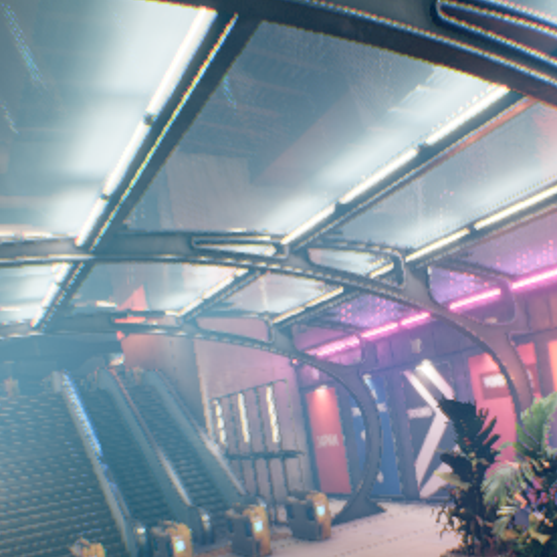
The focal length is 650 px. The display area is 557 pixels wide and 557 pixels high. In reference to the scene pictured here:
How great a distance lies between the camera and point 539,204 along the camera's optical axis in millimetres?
11024

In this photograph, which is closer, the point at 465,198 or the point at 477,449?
the point at 477,449

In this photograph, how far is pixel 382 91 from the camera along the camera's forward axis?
901 inches

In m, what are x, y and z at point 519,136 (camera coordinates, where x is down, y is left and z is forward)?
(-10.29, -18.02, 48.16)

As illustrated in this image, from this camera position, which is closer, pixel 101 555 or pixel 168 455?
pixel 101 555

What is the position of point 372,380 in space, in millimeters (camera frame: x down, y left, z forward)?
(3737, -3434, 22951)

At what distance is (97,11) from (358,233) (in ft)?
54.6

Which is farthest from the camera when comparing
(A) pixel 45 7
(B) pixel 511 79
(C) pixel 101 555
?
(A) pixel 45 7

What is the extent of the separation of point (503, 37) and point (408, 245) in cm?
2977

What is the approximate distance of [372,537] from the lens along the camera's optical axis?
16520mm

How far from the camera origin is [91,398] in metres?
29.7

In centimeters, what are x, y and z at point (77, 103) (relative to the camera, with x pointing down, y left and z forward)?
(-560, 652, 2574)

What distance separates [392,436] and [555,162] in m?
26.7

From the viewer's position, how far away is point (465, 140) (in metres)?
8.55

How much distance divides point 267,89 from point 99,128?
683cm

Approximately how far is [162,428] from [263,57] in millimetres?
15013

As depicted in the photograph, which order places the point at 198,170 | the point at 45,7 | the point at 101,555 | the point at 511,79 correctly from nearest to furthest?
the point at 511,79, the point at 101,555, the point at 45,7, the point at 198,170

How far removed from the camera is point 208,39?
21.1 ft

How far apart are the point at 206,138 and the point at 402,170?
20.4m

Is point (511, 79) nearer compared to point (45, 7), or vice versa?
point (511, 79)

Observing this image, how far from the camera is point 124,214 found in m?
9.92

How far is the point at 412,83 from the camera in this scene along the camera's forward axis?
2250 centimetres

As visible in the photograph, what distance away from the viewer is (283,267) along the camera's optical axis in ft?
42.8
